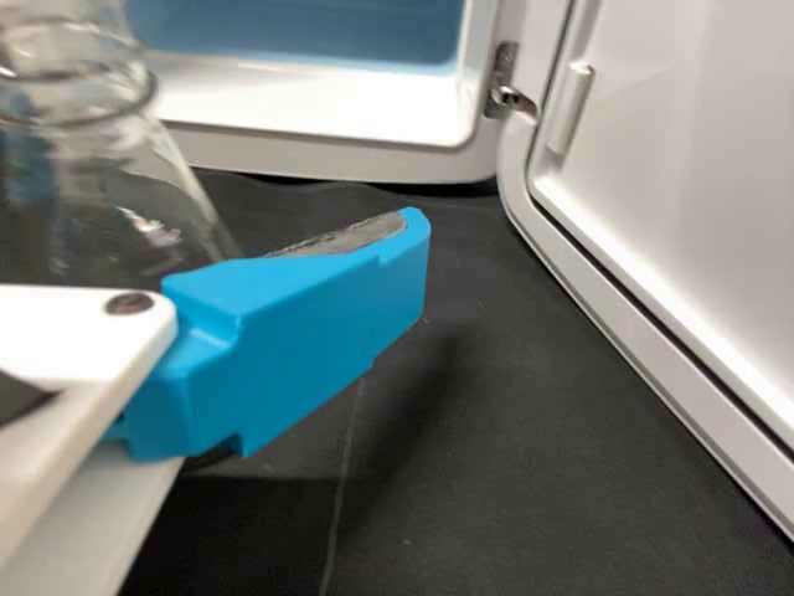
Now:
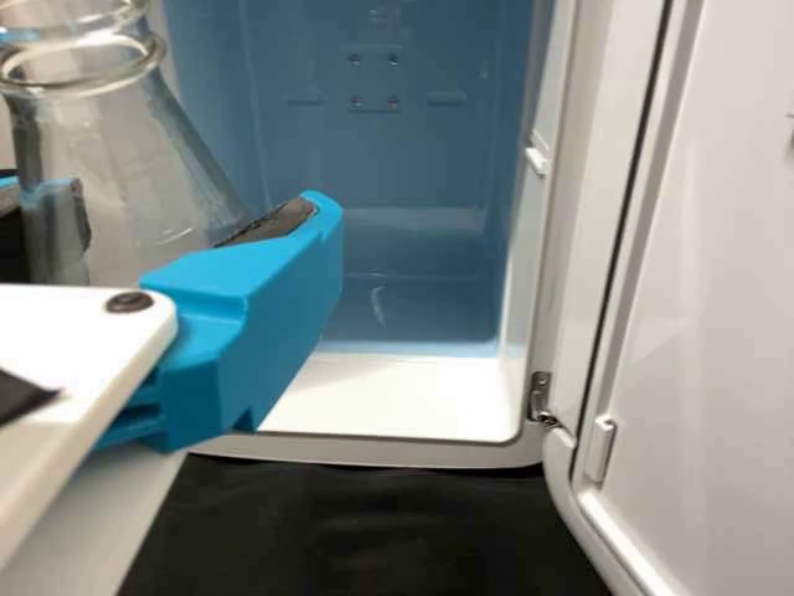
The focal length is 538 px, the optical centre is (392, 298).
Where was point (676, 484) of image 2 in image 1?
[660, 110]
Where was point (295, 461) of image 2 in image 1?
[212, 169]
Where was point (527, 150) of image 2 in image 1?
out of view
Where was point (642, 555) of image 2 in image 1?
[599, 224]
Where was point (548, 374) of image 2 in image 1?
[515, 45]
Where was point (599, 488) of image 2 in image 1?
[560, 167]
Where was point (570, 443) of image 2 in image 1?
[532, 120]
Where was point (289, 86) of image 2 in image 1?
out of view
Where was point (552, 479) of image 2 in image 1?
[506, 179]
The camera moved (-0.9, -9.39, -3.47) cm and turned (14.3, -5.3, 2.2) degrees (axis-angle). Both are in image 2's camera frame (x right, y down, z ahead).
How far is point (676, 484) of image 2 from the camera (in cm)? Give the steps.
Match in image 1: (660, 110)
Lens distortion: small
Without the rotation = (660, 110) rotated by (-14.3, 5.3, -2.2) degrees = (703, 235)
Disparity in y = 235 - 484 = -249 px
Pixels from centre = 235 - 298 = -63 px
Depth = (focal length * move down - pixels from centre * move ahead) / disparity = (538 * (-9.39) - (-63) * (-3.47)) / (-249) = (-5051.82 - 218.61) / (-249) = -5270.43 / (-249) = 21.2 cm
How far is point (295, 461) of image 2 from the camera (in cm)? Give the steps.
Match in image 1: (212, 169)
Lens distortion: small
Without the rotation = (212, 169) rotated by (-14.3, 5.3, -2.2) degrees = (268, 313)
Disparity in y = 313 - 461 = -148 px
Pixels from centre = 313 - 298 = 15 px
Depth = (focal length * move down - pixels from centre * move ahead) / disparity = (538 * (-9.39) - 15 * (-3.47)) / (-148) = (-5051.82 - (-52.05)) / (-148) = -4999.77 / (-148) = 33.8 cm
